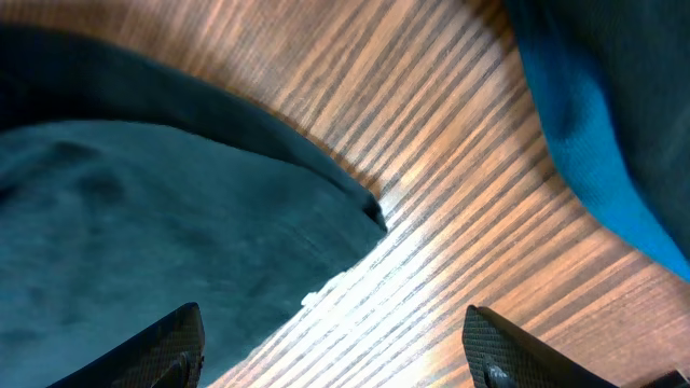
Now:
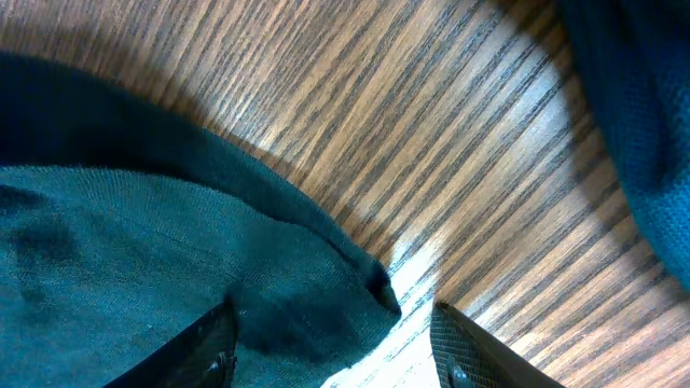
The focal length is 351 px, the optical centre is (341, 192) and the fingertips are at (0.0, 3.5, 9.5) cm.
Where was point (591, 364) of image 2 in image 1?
[518, 264]
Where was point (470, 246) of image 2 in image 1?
[434, 179]
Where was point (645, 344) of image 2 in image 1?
[556, 246]
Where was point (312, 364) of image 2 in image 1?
[317, 271]
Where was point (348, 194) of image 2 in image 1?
[343, 141]
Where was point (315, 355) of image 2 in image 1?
[319, 264]
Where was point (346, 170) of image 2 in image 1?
[341, 123]
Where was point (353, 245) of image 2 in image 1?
[350, 179]
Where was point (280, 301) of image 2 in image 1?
[287, 228]
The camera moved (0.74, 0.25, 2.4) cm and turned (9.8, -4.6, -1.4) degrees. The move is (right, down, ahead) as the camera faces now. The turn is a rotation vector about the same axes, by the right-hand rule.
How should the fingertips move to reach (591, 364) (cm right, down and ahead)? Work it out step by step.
Same point in image 1: (518, 264)
Lens distortion: small
With the camera's turn undone = (518, 264) rotated by (-9.8, 4.6, 1.4) degrees = (563, 340)
Parallax in x = 563 - 591 = -28 px
Pixels from centre = 563 - 341 = 222 px
Depth = (focal length * move right - pixels from centre * move ahead) / parallax = (351 * 0.74 - 222 * 2.4) / (-28) = (259.74 - 532.8) / (-28) = -273.06 / (-28) = 9.8 cm
Right of the camera = (x - centre x) * depth / focal length = (591 - 341) * 9.8 / 351 = 7.0 cm
Down from the camera = (y - centre y) * depth / focal length = (364 - 192) * 9.8 / 351 = 4.8 cm
From the fingertips = (right, down, depth) - fingertips = (7.0, 4.8, 9.8) - (0.0, 3.5, 9.5) = (7.0, 1.3, 0.3) cm
Between the fingers? no
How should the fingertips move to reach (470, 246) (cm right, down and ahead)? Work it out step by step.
Same point in image 1: (434, 179)
Lens distortion: small
With the camera's turn undone = (434, 179) rotated by (-9.8, 4.6, 1.4) degrees = (465, 243)
Parallax in x = 465 - 470 = -5 px, too small to triangulate
Estimated depth ≈ 8.5 cm
Right of the camera = (x - centre x) * depth / focal length = (470 - 341) * 8.5 / 351 = 3.1 cm
Down from the camera = (y - centre y) * depth / focal length = (246 - 192) * 8.5 / 351 = 1.3 cm
From the fingertips = (right, down, depth) - fingertips = (3.1, 1.3, 8.5) - (0.0, 3.5, 9.5) = (3.1, -2.2, -1.0) cm
Between the fingers? no
